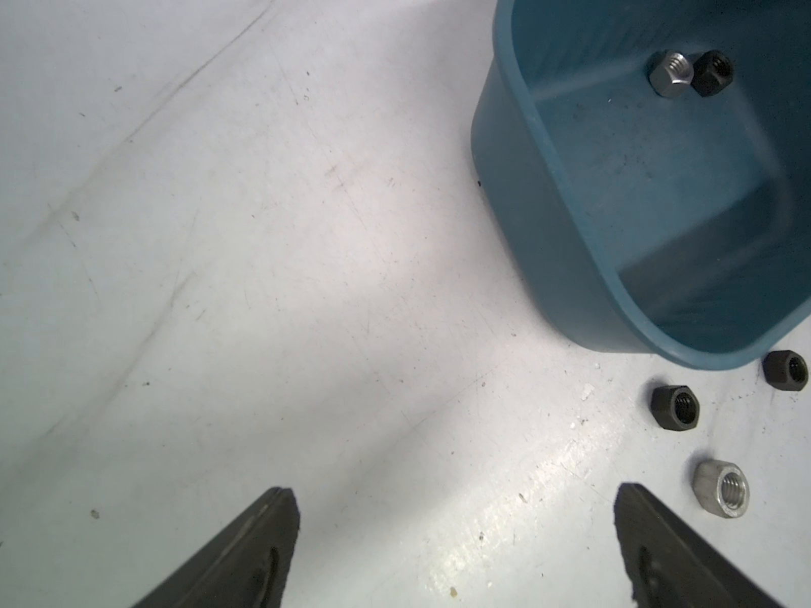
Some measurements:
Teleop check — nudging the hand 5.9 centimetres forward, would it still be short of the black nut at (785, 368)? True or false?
True
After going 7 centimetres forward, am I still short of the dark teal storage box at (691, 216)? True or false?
True
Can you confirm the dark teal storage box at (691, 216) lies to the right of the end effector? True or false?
True
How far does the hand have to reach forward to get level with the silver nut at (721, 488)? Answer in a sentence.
Depth-wise, along the approach, the silver nut at (721, 488) lies in front of the fingers by 6.0 centimetres.
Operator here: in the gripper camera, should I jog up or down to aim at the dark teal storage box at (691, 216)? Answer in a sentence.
Aiming the end effector at the dark teal storage box at (691, 216) requires, in the camera image, a move up.
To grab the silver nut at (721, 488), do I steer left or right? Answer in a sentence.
The silver nut at (721, 488) is positioned to the gripper's right.
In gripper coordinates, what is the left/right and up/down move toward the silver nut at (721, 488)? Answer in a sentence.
The gripper should go 15.2 centimetres to the right and 7.9 centimetres down.
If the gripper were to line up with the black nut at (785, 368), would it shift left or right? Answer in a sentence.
To center on the black nut at (785, 368), the arm must translate right.
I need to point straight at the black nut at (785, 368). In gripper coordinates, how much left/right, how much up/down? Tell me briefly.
Shift 20.9 centimetres to the right and 3.8 centimetres down.
